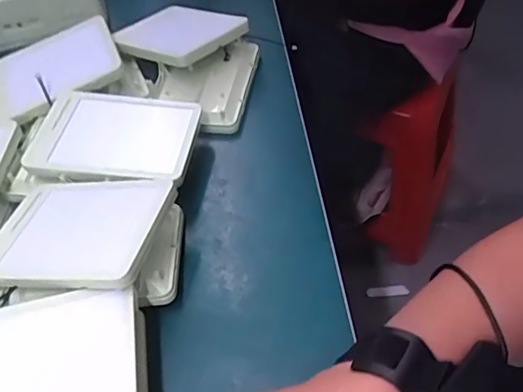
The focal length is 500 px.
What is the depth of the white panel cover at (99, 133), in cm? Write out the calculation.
Opposite edges: (36, 134), (192, 150)
Real size ≈ 14.4 cm
Size in the image = sqrt((192 - 36)^2 + (150 - 134)^2) = 157 px
Depth = focal length * real size / size in the image = 500 * 14.4 / 157 = 45.9 cm
